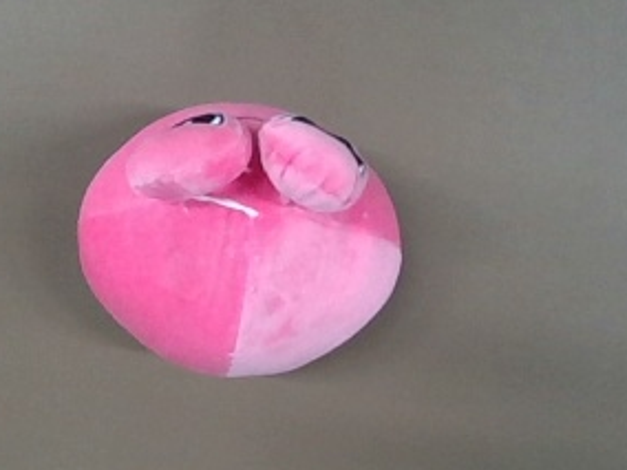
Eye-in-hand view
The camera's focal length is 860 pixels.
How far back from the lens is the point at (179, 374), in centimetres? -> That's 57.5cm.
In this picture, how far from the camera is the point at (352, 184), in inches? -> 15.4in, roughly.
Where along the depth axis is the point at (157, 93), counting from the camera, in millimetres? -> 546mm, roughly.
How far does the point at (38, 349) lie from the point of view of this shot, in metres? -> Around 0.565m.
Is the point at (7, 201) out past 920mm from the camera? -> no
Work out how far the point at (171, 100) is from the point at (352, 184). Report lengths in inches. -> Straight line: 7.9in.
